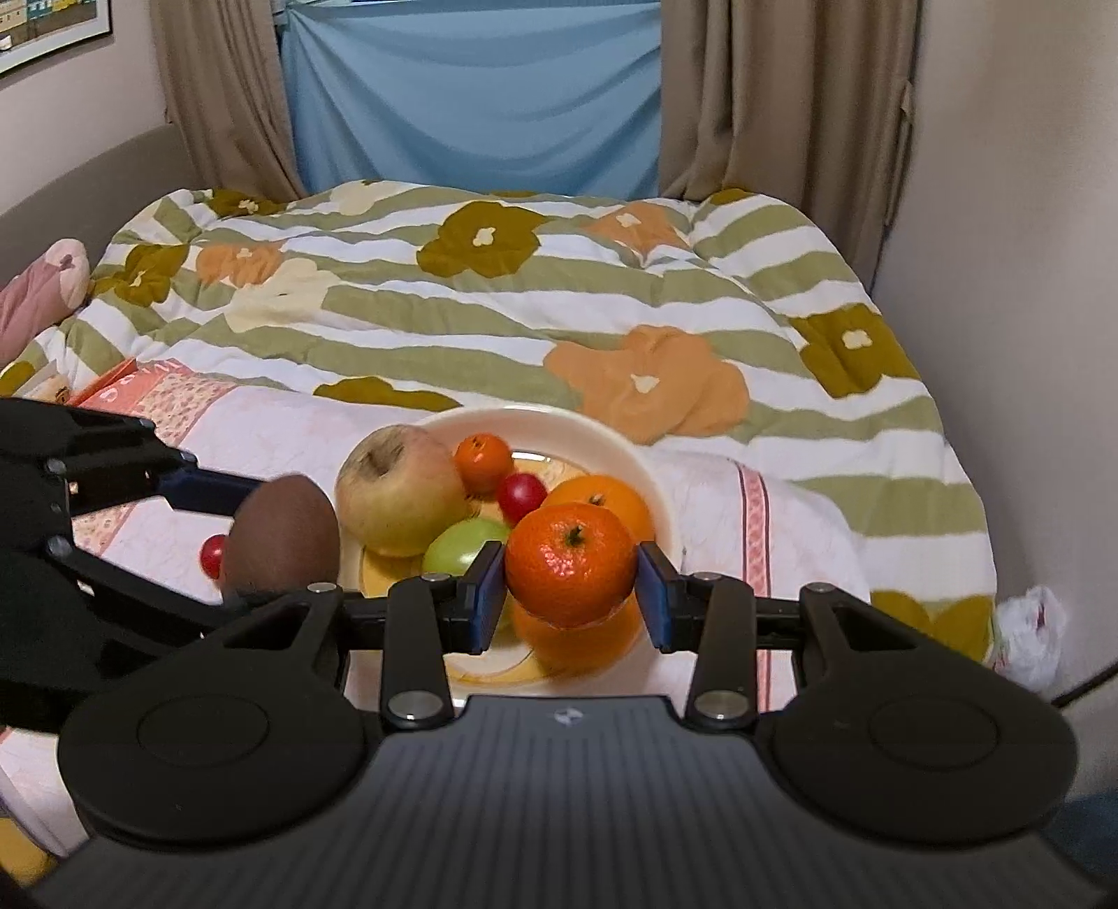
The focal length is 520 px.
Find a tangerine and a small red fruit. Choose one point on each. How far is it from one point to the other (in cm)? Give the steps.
Tangerine: pixel (568, 556), depth ≈ 12.8 cm
Small red fruit: pixel (522, 494), depth ≈ 30.0 cm
Offset in the image plane ≈ 2.6 cm
Depth offset = 30.0 - 12.8 = 17.2 cm
Straight-line distance = √(offset in the image plane² + depth offset²) = √(2.6² + 17.2²) = 17.4 cm
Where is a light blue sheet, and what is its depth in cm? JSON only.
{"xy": [483, 96], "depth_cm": 125.6}
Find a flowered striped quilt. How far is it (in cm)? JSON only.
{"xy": [716, 326], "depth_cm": 76.3}
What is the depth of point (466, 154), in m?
1.38
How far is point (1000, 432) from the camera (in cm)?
68.8
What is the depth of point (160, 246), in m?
0.95
